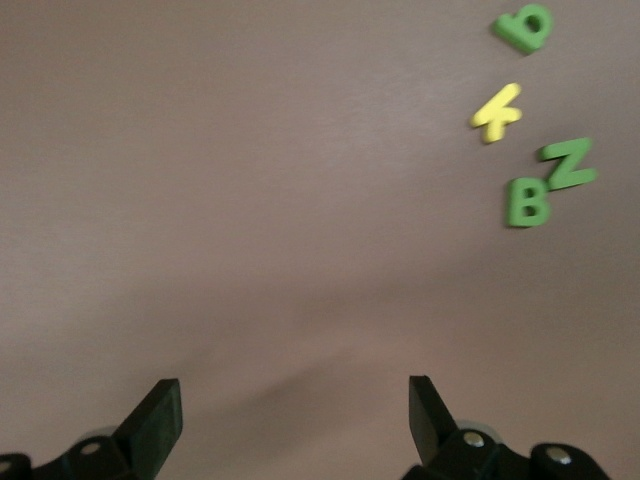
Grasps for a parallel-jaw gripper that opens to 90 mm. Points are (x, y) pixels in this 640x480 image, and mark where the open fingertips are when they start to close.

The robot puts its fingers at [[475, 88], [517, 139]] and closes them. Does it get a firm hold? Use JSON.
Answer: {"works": true}

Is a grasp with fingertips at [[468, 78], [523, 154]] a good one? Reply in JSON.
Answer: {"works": true}

